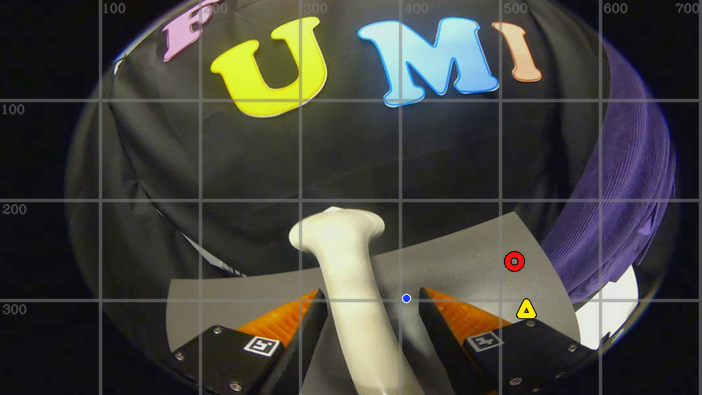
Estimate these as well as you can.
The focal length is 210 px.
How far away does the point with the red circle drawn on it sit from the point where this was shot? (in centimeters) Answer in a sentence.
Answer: The camera is 13.9 cm from the point with the red circle drawn on it.
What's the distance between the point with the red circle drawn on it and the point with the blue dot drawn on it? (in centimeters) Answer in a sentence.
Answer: That's roughly 10.6 cm.
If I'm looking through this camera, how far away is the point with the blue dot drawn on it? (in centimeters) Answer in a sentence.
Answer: It's roughly 15.3 cm from the lens.
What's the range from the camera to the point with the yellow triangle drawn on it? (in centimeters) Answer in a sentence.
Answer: Its depth is about 10.2 cm.
